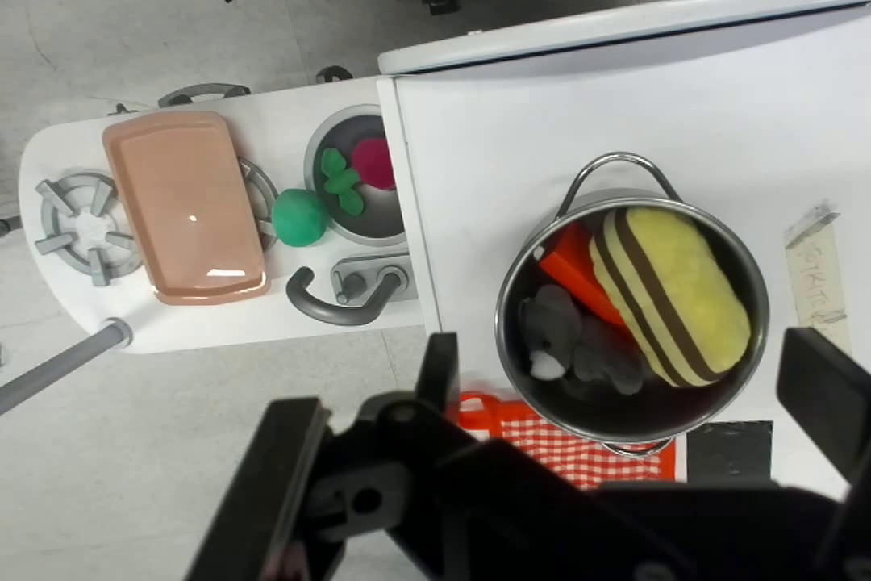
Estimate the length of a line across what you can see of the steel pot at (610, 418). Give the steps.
Physical span ≈ 12.2 cm
Opposite edges: (532, 234), (729, 403)
Span in the image = √((729 - 532)² + (403 - 234)²) = 260 px
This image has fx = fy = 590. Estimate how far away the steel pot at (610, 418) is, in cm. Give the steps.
Depth = focal length · physical span / span in the image = 590 · 12.2 / 260 = 27.7 cm
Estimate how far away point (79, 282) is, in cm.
74.6
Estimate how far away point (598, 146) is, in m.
0.297
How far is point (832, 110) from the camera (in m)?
0.284
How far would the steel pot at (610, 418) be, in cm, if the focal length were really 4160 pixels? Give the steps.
Depth = focal length · physical span / span in the image = 4160 · 12.2 / 260 = 195.2 cm
